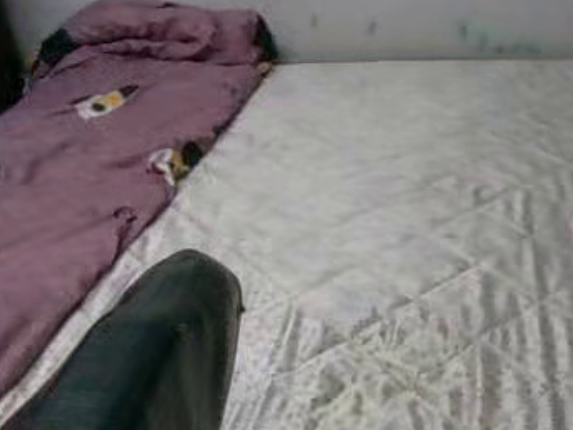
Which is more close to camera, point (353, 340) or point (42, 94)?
Point (353, 340).
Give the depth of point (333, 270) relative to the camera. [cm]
About 81.8 centimetres.
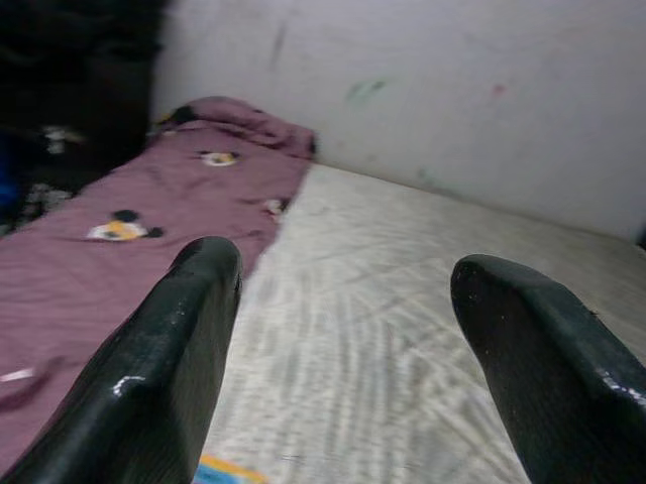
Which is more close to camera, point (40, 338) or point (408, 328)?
Point (40, 338).
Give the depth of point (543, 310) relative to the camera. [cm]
About 6.9 centimetres.
